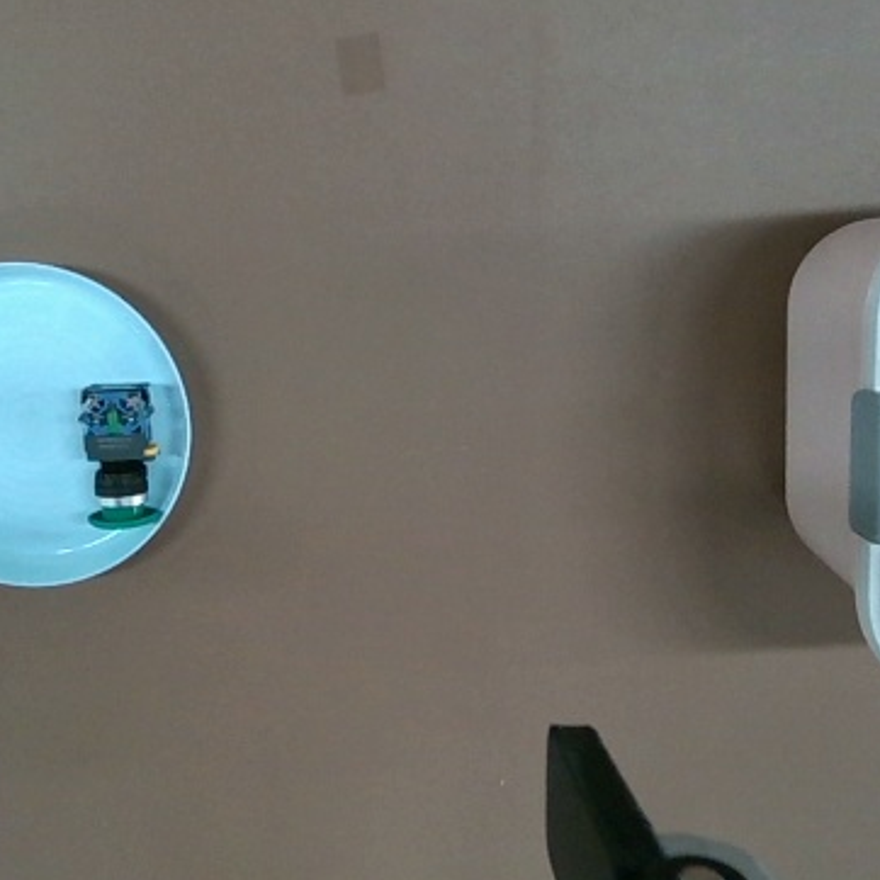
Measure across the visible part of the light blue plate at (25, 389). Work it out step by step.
Actual size ≈ 18.2 cm
Opposite edges: (25, 263), (25, 584)
Size in pixels = 584 - 263 = 321 px
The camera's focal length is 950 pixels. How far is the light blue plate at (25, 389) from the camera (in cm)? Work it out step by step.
Distance from the camera = focal length * actual size / size in pixels = 950 * 18.2 / 321 = 53.9 cm
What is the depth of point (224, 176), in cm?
50.9
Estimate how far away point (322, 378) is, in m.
0.529
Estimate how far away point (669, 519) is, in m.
0.543
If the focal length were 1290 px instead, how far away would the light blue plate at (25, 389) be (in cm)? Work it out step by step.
Distance from the camera = focal length * actual size / size in pixels = 1290 * 18.2 / 321 = 73.1 cm
